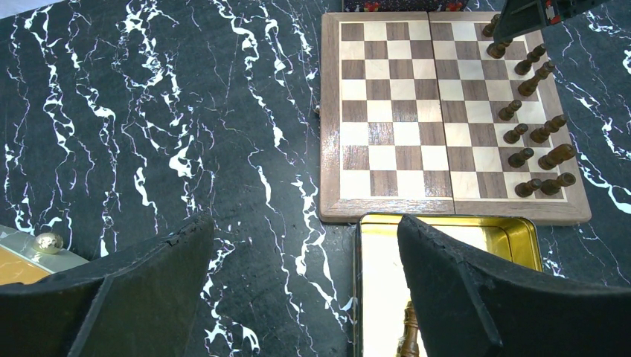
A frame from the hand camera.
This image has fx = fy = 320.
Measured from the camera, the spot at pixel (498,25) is 343mm away.
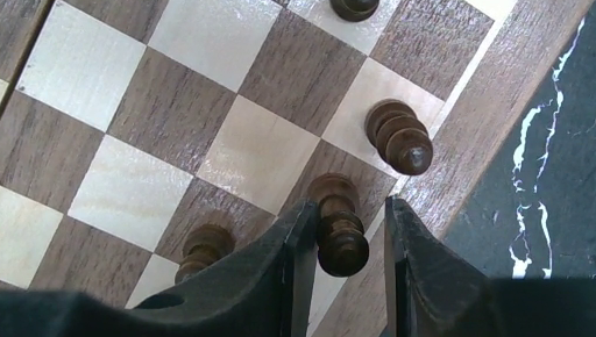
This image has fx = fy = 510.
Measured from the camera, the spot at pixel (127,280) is 180mm away.
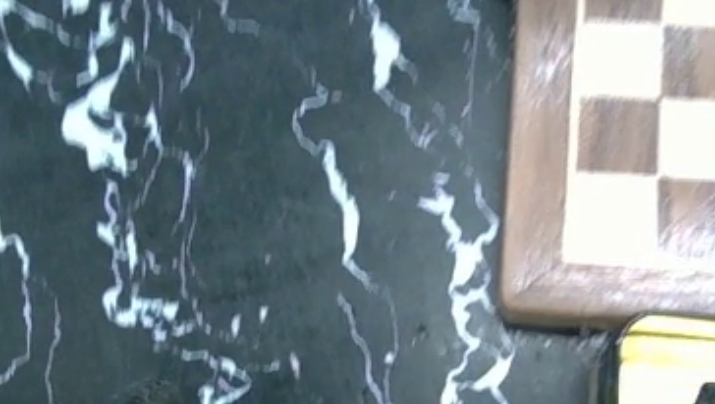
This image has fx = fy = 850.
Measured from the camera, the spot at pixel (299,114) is 360mm away.
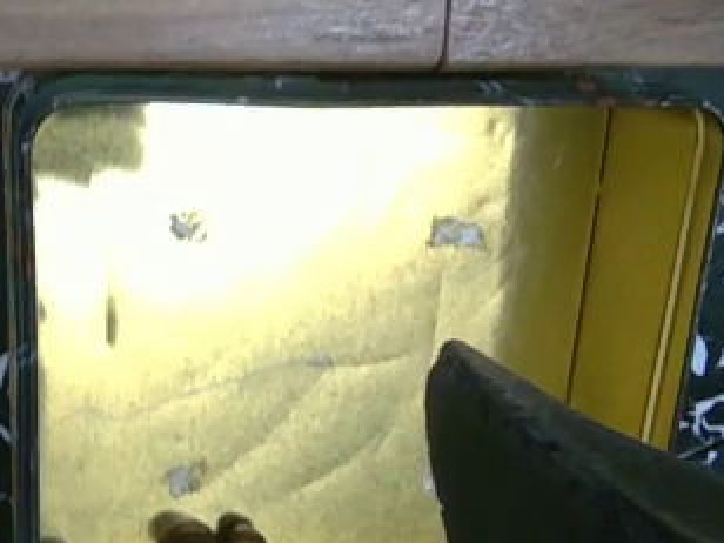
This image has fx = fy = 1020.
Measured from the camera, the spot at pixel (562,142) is 299mm away.
